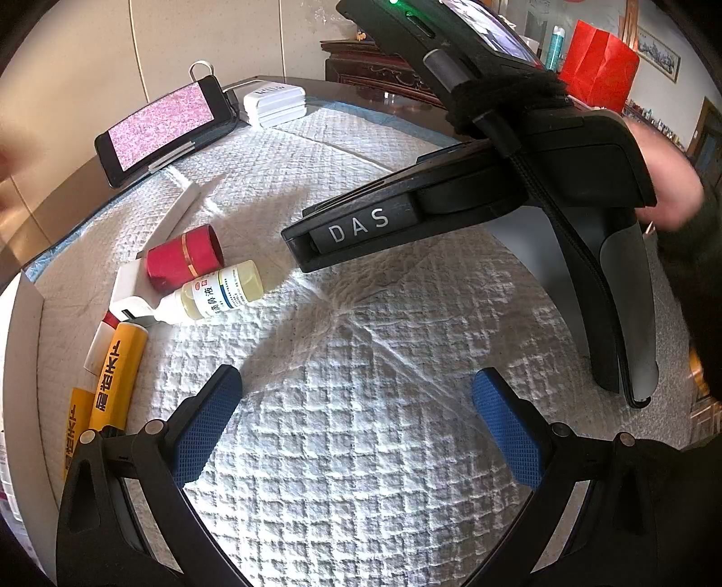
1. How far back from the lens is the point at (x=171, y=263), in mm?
117 mm
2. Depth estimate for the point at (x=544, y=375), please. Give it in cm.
11 cm
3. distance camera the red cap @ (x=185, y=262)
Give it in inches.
5 in
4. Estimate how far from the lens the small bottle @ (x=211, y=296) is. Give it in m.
0.12 m
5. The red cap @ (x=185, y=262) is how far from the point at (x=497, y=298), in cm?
16 cm
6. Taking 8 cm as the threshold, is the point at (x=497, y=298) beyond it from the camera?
Yes
